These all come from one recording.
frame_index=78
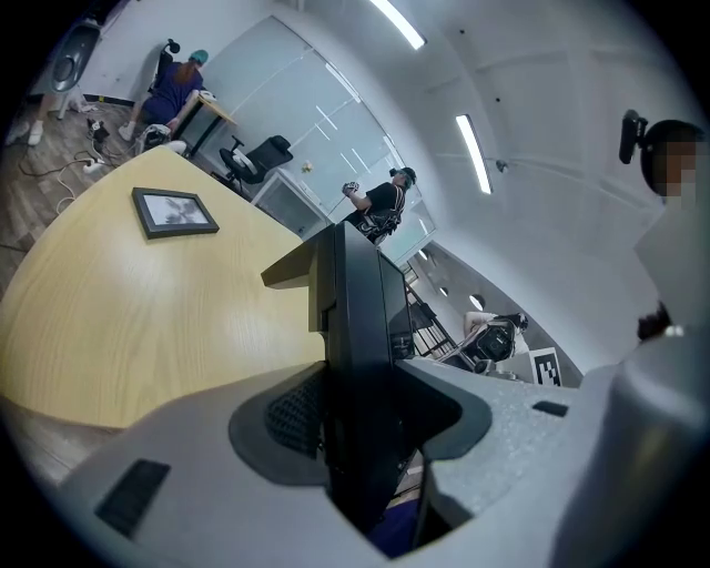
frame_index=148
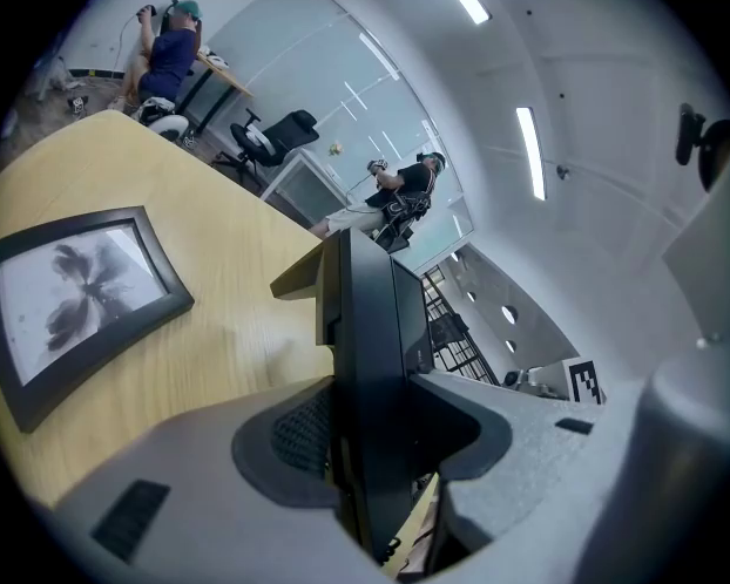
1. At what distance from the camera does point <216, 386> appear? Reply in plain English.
Its depth is about 0.3 feet.
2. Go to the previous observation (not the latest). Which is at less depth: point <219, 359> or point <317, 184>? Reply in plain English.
Point <219, 359> is in front.
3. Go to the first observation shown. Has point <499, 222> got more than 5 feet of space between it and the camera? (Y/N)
Y
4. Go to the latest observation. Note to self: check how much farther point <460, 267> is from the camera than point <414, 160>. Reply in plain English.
Roughly 9.8 feet.
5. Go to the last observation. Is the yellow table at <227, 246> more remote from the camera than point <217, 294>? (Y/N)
Y
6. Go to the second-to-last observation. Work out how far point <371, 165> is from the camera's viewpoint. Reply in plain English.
8.2 feet, roughly.
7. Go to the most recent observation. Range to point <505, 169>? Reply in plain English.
It's roughly 6.9 feet from the lens.
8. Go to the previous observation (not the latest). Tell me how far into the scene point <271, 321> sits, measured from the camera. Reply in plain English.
0.9 feet.
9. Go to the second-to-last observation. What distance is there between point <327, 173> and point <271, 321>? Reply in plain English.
It's about 9.2 feet.
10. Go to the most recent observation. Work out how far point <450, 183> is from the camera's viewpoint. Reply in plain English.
I'd estimate 8.3 feet.
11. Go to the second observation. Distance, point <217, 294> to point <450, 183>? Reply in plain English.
Close to 11.1 feet.
